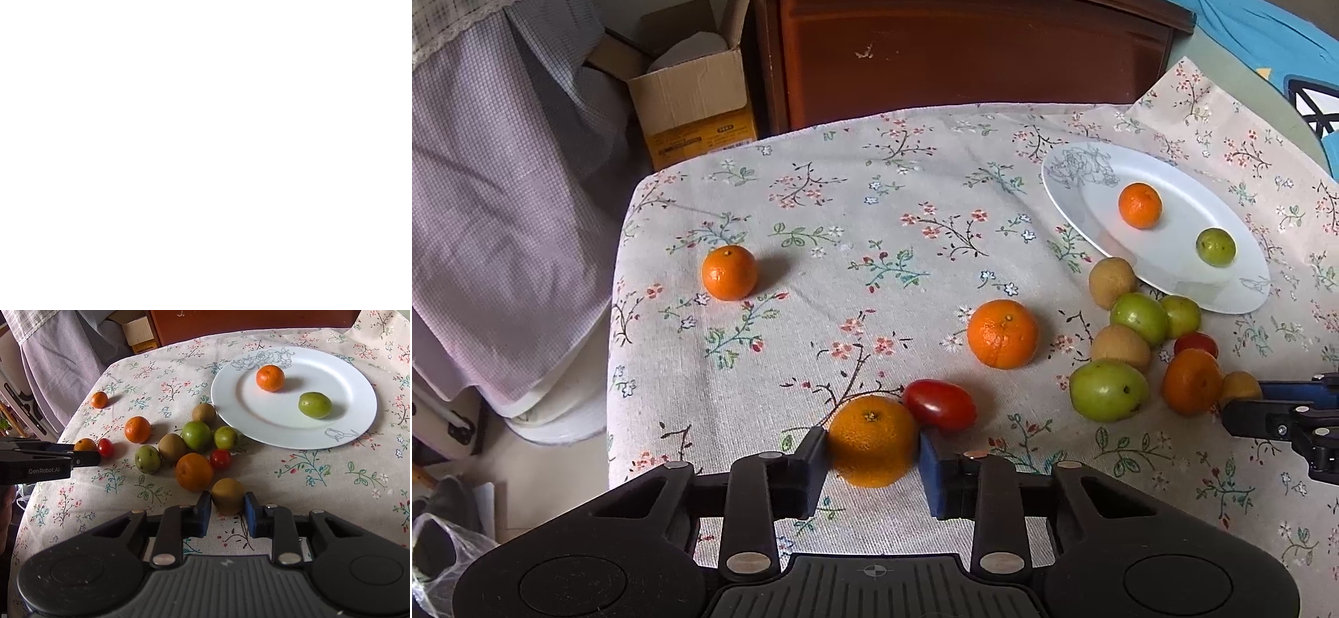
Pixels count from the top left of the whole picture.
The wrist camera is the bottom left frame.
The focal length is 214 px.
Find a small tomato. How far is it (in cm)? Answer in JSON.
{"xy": [220, 459], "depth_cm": 18.4}
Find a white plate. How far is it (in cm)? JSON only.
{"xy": [352, 423], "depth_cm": 19.4}
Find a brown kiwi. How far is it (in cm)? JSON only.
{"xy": [227, 495], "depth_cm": 13.8}
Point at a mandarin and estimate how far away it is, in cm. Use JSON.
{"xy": [270, 378], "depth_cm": 23.6}
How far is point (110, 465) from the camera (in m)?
0.224
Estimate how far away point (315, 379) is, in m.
0.257
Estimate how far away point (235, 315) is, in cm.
34.5
